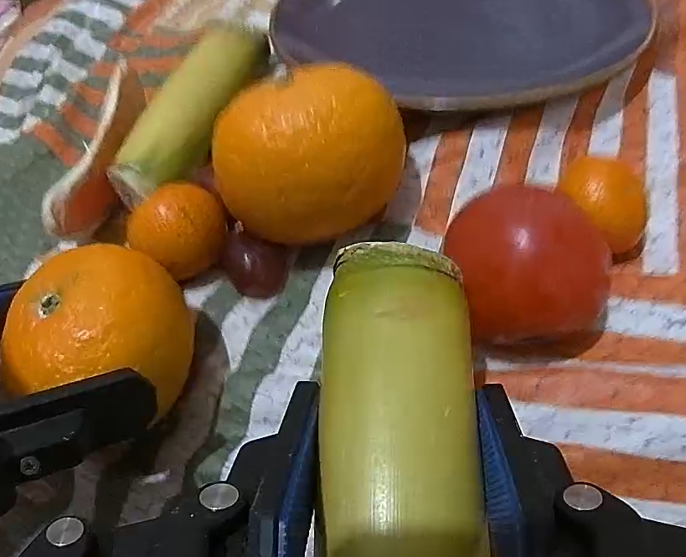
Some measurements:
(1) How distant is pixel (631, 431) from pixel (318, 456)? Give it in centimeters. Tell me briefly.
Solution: The distance separating pixel (318, 456) and pixel (631, 431) is roughly 7.9 cm.
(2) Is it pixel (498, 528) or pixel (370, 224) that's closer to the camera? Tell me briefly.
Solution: Depth-wise, of pixel (498, 528) and pixel (370, 224), the nearer is pixel (498, 528).
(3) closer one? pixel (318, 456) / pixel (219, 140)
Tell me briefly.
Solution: In the depth comparison of pixel (318, 456) and pixel (219, 140), the closer one is pixel (318, 456).
